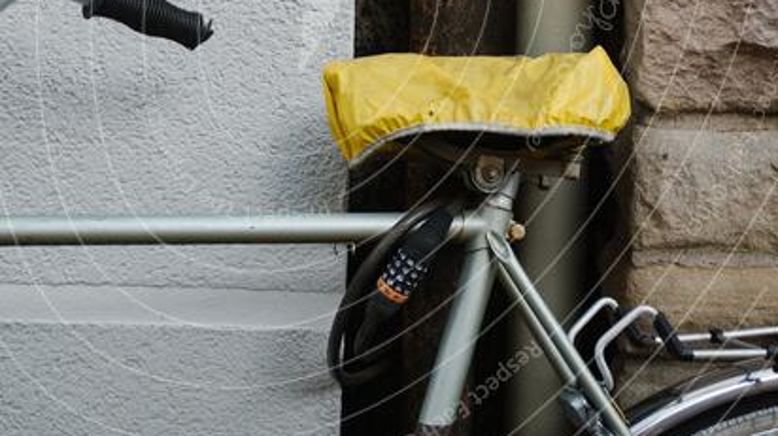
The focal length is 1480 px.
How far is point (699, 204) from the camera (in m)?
1.554
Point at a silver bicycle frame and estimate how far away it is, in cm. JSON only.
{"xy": [87, 231], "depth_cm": 141.2}
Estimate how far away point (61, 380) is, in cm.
162.5
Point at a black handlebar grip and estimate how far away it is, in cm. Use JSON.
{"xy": [148, 14], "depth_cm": 132.1}
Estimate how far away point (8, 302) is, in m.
1.623
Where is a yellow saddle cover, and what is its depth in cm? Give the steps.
Pixel: (471, 97)
Edges: (327, 100), (629, 97)
Span in the image = √((629 − 327)² + (100 − 97)²) = 302 px
True span ≈ 28.5 cm
Depth = focal length × true span / span in the image = 1480 × 28.5 / 302 = 139.7 cm
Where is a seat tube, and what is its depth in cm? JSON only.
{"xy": [450, 368], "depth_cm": 145.1}
